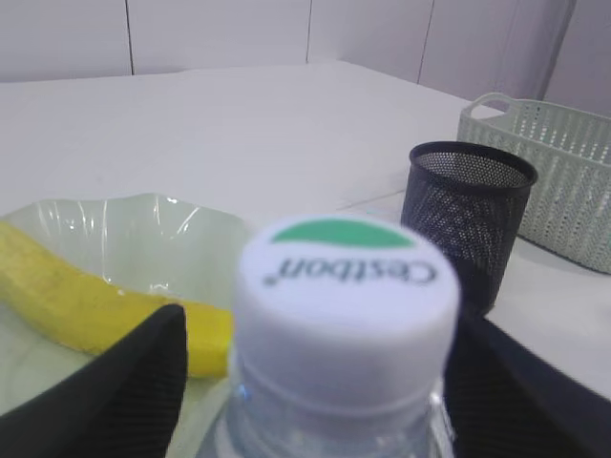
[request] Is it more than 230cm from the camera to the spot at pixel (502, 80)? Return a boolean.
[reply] false
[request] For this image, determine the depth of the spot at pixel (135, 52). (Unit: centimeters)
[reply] 86.5cm
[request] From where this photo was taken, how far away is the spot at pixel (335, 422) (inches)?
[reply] 2.6in
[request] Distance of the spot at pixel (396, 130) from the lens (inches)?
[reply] 27.7in
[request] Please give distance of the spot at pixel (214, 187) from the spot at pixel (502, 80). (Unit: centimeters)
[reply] 143.4cm
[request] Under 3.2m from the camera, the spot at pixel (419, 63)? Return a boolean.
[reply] true
